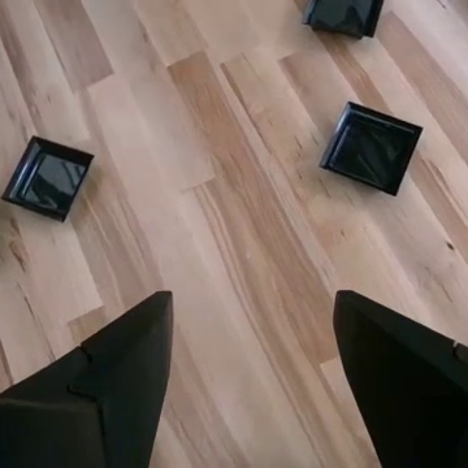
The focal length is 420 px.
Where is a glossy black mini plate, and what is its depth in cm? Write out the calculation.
Location: (51, 170)
Endpoints: (32, 211), (63, 145)
Apparent size = sqrt((63 - 32)**2 + (211 - 145)**2) = 73 px
Physical size ~ 6.2 cm
Depth = focal length * physical size / apparent size = 420 * 6.2 / 73 = 35.7 cm
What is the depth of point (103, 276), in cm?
34.3
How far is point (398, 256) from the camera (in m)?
0.32
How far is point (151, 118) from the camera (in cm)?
37.5
